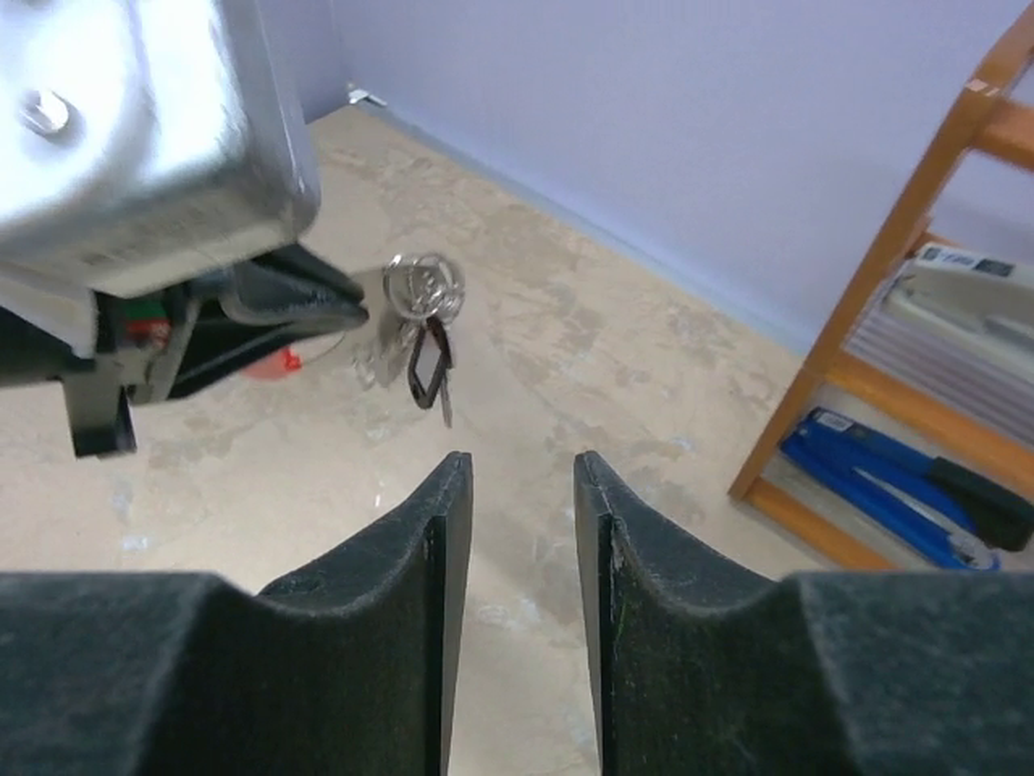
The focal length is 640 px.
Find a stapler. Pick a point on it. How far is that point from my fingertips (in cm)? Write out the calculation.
Where the fingertips would meet: at (522, 464), depth ≈ 15.0 cm
Stapler: at (942, 508), depth ≈ 40.2 cm
Forward = object depth - fingertip depth = 40.2 - 15.0 = 25.2 cm
Right of the fingertips ≈ 26.7 cm
Down from the fingertips ≈ 5.6 cm
Distance = √(forward² + right² + down²) = √(25.2² + 26.7² + 5.6²) = 37.1 cm
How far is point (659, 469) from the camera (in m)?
0.466
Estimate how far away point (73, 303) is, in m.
0.112
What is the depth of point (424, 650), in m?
0.080
